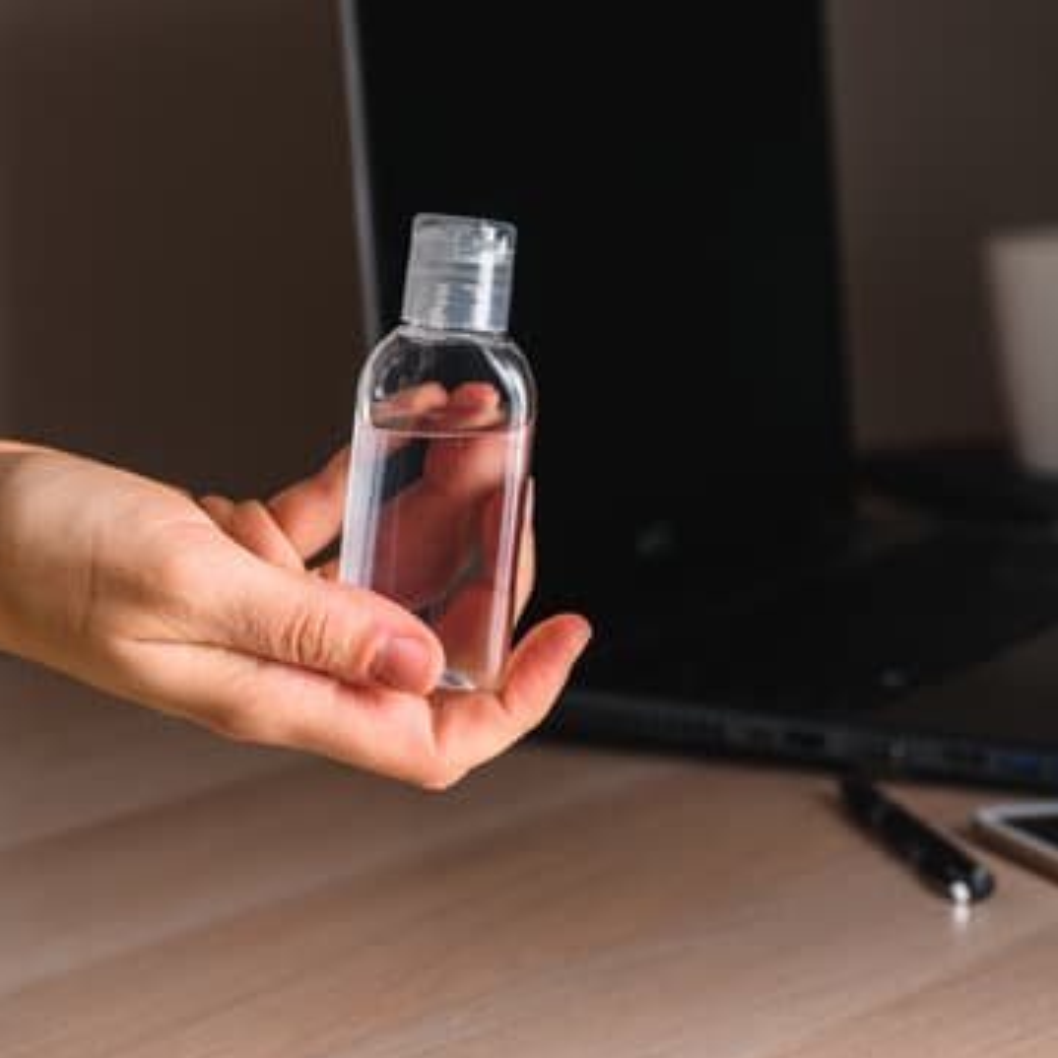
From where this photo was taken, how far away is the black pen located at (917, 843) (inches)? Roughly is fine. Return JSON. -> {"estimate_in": 42}
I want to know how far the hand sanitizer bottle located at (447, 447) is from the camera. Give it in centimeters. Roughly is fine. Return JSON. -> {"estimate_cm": 90}
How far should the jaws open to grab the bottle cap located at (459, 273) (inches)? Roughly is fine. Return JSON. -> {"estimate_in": 1}
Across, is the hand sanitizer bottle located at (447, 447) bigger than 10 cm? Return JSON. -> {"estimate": false}
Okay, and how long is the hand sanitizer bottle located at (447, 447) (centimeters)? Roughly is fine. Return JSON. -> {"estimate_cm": 12}
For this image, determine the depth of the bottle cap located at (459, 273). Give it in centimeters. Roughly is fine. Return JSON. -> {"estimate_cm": 87}
